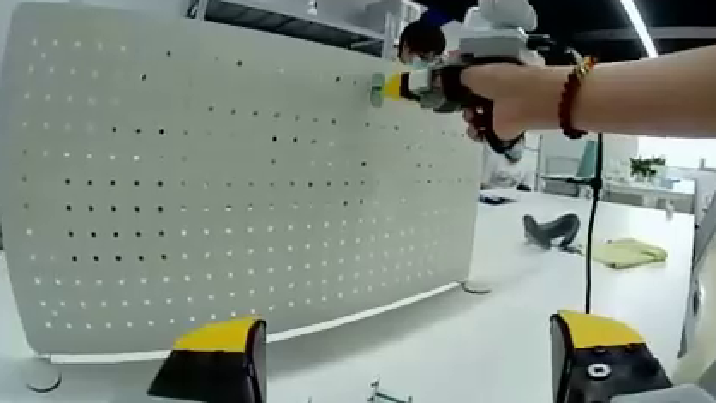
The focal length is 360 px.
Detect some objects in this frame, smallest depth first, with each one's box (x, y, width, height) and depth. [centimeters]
yellow cloth: [593, 238, 75, 31], 81.5 cm
dark gray curved object: [522, 213, 59, 37], 95.8 cm
green potted plant: [630, 156, 36, 26], 341.5 cm

